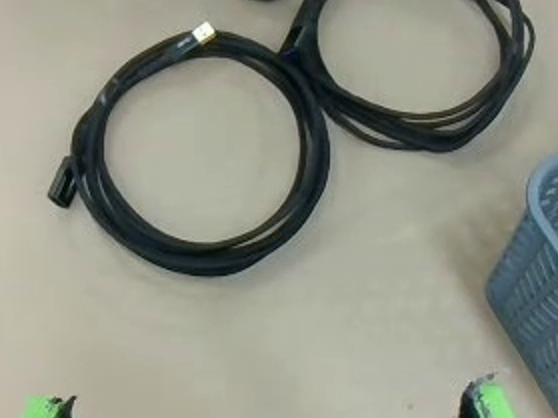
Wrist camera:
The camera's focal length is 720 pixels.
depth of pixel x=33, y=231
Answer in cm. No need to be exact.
44 cm.

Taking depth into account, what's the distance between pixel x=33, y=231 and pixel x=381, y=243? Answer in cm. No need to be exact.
I get 22 cm.

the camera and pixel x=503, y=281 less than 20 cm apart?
no

